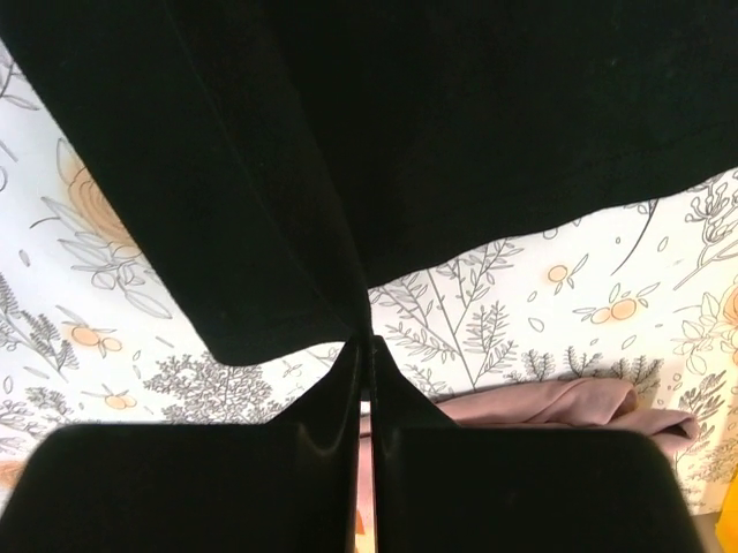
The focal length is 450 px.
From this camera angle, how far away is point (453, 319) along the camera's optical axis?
20.0cm

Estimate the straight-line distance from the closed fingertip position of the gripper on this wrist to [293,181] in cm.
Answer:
5.9

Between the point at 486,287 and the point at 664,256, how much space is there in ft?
0.239

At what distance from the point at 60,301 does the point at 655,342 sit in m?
0.266

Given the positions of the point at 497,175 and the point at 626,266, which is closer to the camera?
the point at 497,175

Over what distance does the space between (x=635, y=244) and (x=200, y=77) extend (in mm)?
169

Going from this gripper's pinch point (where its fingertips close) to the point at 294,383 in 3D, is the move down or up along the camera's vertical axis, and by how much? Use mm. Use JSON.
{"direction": "down", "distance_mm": 31}

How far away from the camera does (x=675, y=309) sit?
0.663ft

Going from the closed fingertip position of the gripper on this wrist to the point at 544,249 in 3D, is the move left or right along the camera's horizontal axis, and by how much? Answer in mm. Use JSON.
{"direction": "right", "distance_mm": 70}

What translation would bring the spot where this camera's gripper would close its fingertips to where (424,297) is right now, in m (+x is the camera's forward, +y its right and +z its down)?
(0.041, 0.025, -0.012)

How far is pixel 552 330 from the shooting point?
20.7 cm

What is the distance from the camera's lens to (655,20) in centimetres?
12.6

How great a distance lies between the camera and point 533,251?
7.00 inches

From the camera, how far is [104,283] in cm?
17.7

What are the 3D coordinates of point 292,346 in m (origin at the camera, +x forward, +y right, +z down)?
(0.200, -0.034, 0.028)

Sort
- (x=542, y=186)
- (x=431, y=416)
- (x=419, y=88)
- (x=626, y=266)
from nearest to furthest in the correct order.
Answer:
(x=431, y=416) → (x=419, y=88) → (x=542, y=186) → (x=626, y=266)

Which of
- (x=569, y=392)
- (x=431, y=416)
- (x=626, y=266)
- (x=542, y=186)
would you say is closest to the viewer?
(x=431, y=416)

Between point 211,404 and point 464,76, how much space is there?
0.191 m

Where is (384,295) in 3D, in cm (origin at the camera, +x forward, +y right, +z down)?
(18.9, 0.6, 0.6)

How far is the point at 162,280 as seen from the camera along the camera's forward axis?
17.7 cm

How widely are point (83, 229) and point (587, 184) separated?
0.589 ft

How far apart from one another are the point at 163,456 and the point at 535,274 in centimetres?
17.5

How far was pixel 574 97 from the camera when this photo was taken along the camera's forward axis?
0.139 metres

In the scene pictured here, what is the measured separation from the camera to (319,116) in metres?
0.140

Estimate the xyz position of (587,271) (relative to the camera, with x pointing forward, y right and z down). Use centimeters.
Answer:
(18.6, 9.0, -0.4)

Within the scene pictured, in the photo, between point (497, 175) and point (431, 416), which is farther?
point (497, 175)

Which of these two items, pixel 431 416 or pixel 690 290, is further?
pixel 690 290
